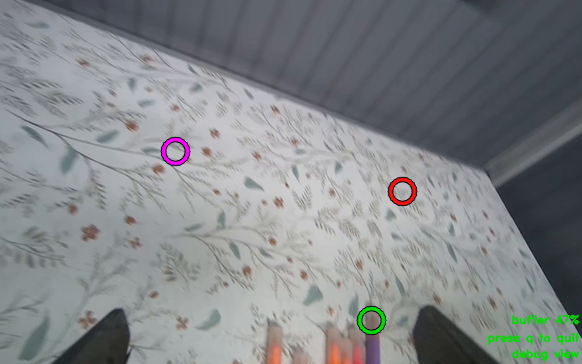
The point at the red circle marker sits 0.585 meters from the camera.
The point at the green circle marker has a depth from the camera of 0.392 meters.
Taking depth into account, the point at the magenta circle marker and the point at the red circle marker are 0.424 meters apart.
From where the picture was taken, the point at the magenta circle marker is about 0.394 meters away.
